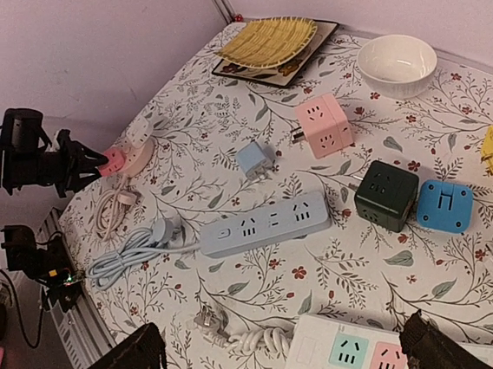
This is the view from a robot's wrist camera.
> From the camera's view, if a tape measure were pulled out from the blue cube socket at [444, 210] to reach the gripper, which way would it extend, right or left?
left
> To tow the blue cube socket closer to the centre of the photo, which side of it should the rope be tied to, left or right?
left
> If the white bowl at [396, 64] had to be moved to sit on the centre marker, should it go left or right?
left
